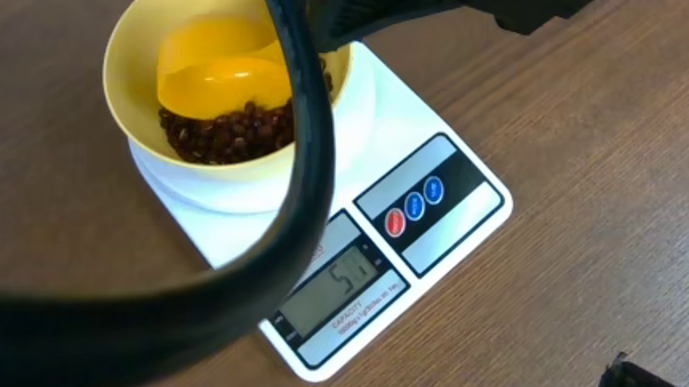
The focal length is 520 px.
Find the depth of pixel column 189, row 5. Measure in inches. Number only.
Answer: 11
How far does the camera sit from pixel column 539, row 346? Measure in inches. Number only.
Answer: 11
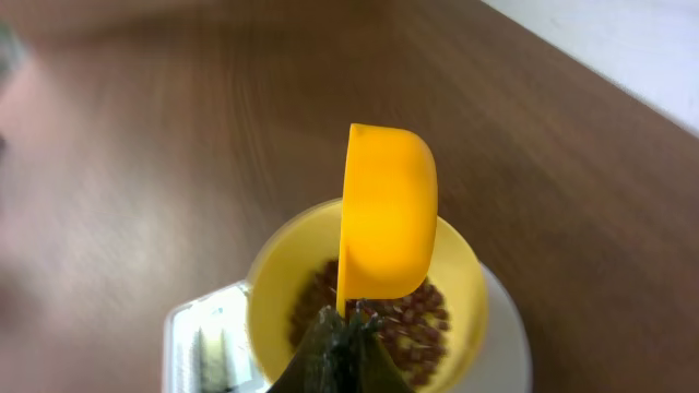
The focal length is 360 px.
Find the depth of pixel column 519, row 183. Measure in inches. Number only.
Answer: 12
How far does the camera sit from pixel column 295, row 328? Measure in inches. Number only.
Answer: 8
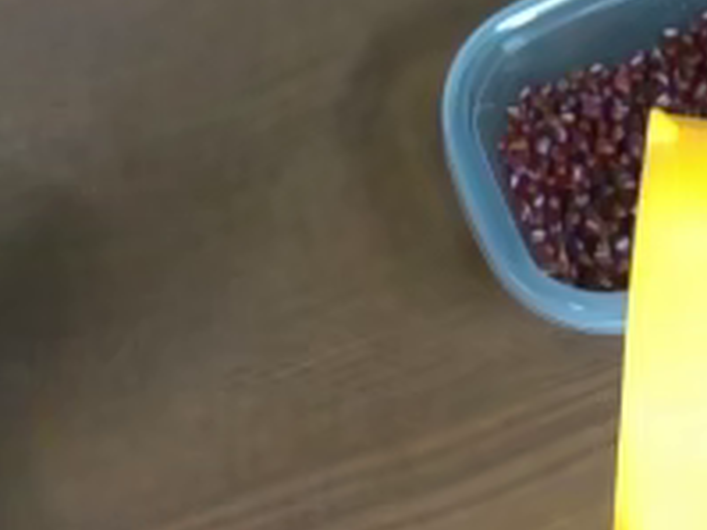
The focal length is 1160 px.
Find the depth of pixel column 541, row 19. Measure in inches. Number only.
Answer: 15
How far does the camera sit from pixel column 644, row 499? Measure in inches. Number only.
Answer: 4
